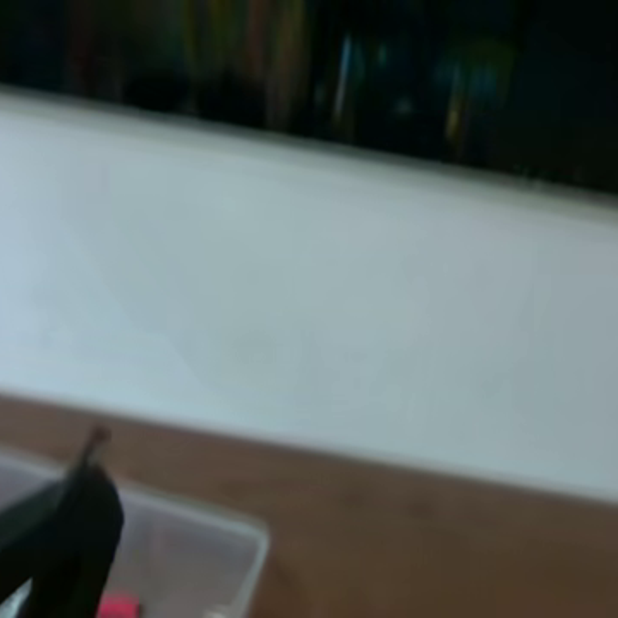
Break down the path from the hand to the container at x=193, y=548 into its three gripper-frame parts. Give it in cm. No need to be exact. Count right and down and forward as positive.
[-16, 32, 27]
